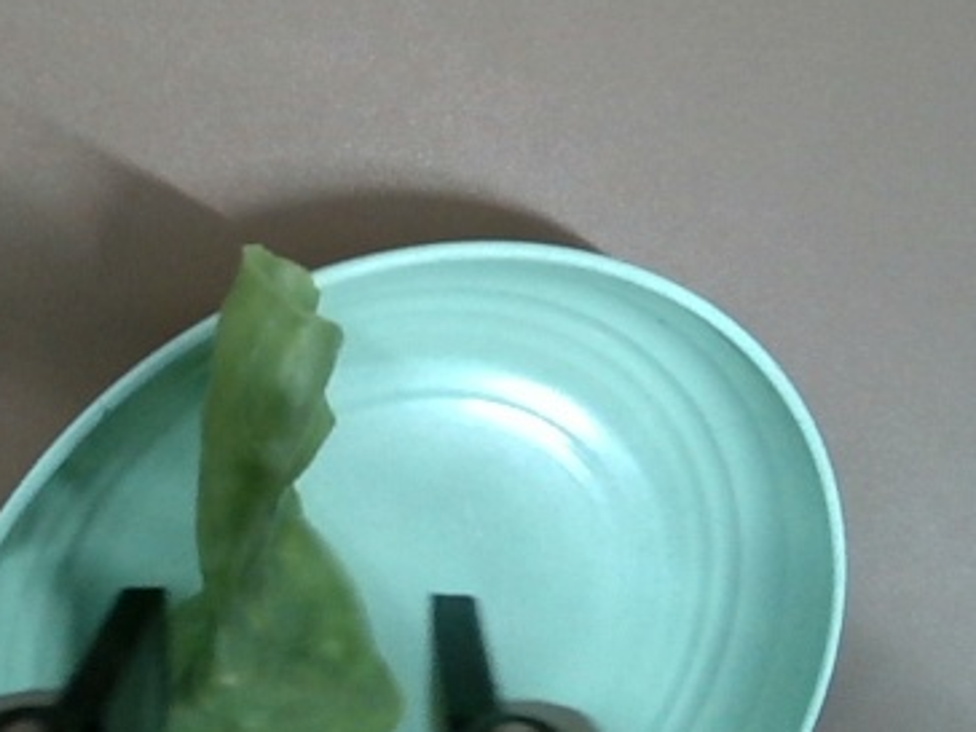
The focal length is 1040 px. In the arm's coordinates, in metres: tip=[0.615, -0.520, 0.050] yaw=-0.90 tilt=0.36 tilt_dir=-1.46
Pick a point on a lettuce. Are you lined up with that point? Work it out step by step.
Lettuce: pixel (266, 612)
Spot straight below the gripper: (292, 669)
Gap right in the image ≈ -0.003 m
Gap up in the image ≈ 0.012 m
Image right, in the arm's axes = (cos(yaw), sin(yaw)) = (cos(-0.90), sin(-0.90)) = (0.622, -0.783)
Image up, in the arm's axes = (-sin(yaw), cos(yaw)) = (0.783, 0.622)
Move = gap right · image right + gap up · image up = -0.003 · (0.622, -0.783) + 0.012 · (0.783, 0.622) = (0.008, 0.010) m
Goal = tip + move = (0.615, -0.520) + (0.008, 0.010) = (0.623, -0.510) m
Length of the move = √(0.008² + 0.010²) = 0.013 m
Lined up (within 0.02 m)? 0.013 < 0.02, so yes
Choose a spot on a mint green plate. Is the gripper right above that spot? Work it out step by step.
Mint green plate: pixel (634, 492)
Spot straight below the gripper: (292, 669)
Gap right in the image ≈ 0.085 m
Gap up in the image ≈ 0.000 m
Image right, in the arm's axes = (cos(yaw), sin(yaw)) = (cos(-0.90), sin(-0.90)) = (0.622, -0.783)
Image up, in the arm's axes = (-sin(yaw), cos(yaw)) = (0.783, 0.622)
Move = gap right · image right + gap up · image up = 0.085 · (0.622, -0.783) + 0.000 · (0.783, 0.622) = (0.053, -0.067) m
Goal = tip + move = (0.615, -0.520) + (0.053, -0.067) = (0.668, -0.587) m
Length of the move = √(0.053² + (-0.067)²) = 0.085 m
Lined up (within 0.02 m)? 0.085 ≥ 0.02, so no
